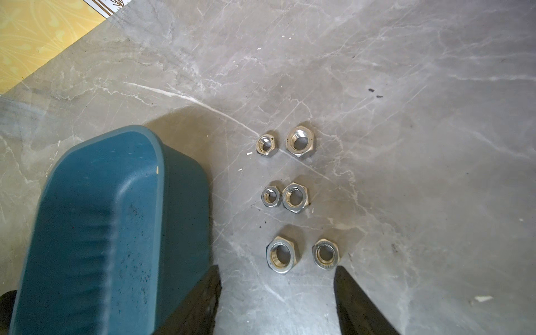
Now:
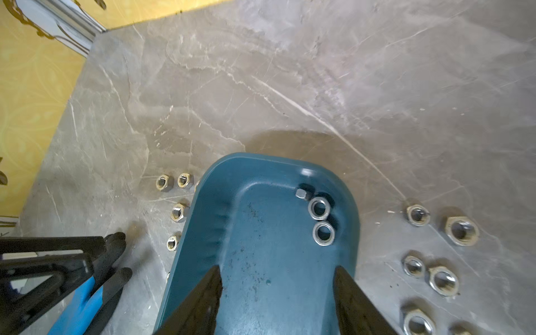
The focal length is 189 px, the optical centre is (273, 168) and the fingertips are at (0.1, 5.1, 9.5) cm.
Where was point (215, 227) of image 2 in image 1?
[86, 240]
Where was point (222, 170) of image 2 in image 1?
[71, 175]
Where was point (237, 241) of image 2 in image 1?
[124, 248]
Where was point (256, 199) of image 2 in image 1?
[136, 196]
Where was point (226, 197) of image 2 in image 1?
[100, 205]
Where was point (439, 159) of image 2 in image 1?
[279, 85]
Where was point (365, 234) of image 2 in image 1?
[231, 185]
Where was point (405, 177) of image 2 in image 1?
[255, 115]
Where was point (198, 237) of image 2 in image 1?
[54, 254]
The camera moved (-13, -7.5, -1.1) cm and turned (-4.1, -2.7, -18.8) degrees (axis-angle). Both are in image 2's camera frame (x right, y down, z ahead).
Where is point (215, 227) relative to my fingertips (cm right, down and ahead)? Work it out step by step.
In image 1: (86, 240)
Lens distortion: small
Corrected for the turn = (86, 240) rotated by (4.1, 2.7, 18.8) degrees = (95, 164)
Shift in x = 95 - 215 = -120 px
Pixels from centre = 95 - 273 = -178 px
Depth = (focal length * move right - pixels from centre * move ahead) / shift = (189 * (-13) - (-178) * (-1.1)) / (-120) = (-2457 - 195.8) / (-120) = -2652.8 / (-120) = 22.1 cm
Right of the camera: about -6.9 cm
Down from the camera: about 6.6 cm
Offset = (right, down, depth) - fingertips = (-6.9, 6.6, 22.1) - (0.1, 5.1, 9.5) = (-7.0, 1.5, 12.6) cm
Between the fingers? no
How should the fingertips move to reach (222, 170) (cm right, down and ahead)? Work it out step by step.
In image 1: (71, 175)
Lens distortion: small
Corrected for the turn = (71, 175) rotated by (4.1, 2.7, 18.8) degrees = (97, 100)
Shift in x = 97 - 222 = -125 px
Pixels from centre = 97 - 273 = -176 px
Depth = (focal length * move right - pixels from centre * move ahead) / shift = (189 * (-13) - (-176) * (-1.1)) / (-125) = (-2457 - 193.6) / (-125) = -2650.6 / (-125) = 21.2 cm
Right of the camera = (x - centre x) * depth / focal length = (222 - 273) * 21.2 / 189 = -5.7 cm
Down from the camera = (y - centre y) * depth / focal length = (170 - 168) * 21.2 / 189 = 0.2 cm
Offset = (right, down, depth) - fingertips = (-5.7, 0.2, 21.2) - (0.1, 5.1, 9.5) = (-5.8, -4.9, 11.7) cm
Between the fingers? no
